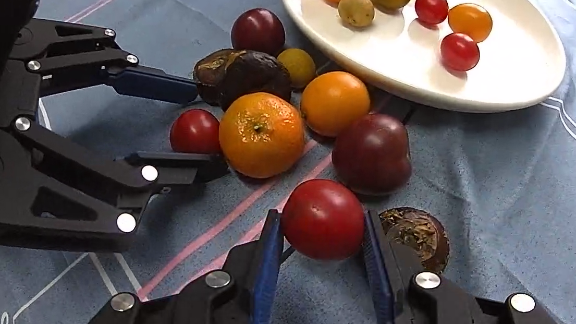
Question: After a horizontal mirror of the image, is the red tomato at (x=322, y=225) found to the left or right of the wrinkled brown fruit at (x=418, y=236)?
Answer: right

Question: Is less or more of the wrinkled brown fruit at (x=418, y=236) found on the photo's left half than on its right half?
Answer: less

